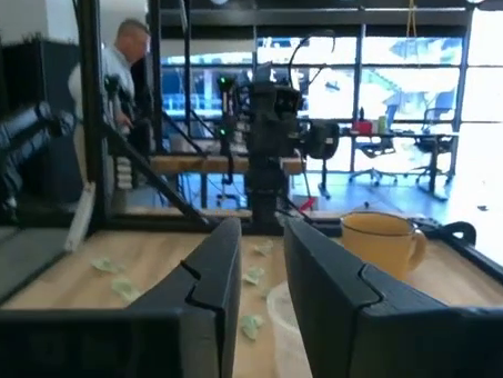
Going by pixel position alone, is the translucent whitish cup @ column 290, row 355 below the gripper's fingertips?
yes
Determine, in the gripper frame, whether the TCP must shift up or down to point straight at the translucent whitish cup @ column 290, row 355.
down
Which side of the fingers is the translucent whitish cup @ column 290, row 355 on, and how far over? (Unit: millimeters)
right 38 mm
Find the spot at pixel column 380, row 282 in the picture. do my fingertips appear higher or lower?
higher
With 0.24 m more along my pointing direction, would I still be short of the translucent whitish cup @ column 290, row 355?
no
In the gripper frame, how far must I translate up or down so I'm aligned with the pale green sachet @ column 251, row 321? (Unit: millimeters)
down 279 mm
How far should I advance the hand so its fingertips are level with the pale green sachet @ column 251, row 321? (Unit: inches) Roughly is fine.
11 in
